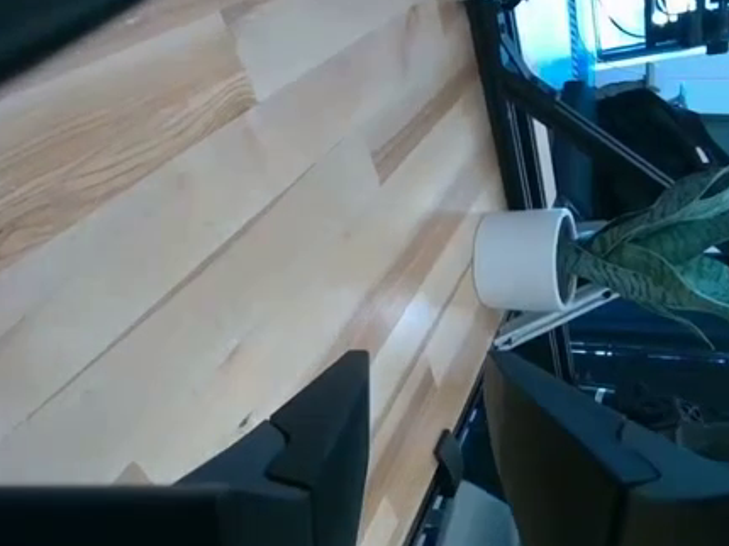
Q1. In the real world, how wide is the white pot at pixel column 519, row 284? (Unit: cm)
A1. 7.3cm

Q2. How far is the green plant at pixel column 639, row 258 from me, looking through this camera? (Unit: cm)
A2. 44.8cm

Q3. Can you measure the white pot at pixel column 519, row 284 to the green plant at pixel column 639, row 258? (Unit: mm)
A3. 101mm

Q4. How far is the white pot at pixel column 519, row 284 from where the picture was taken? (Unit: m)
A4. 0.495m

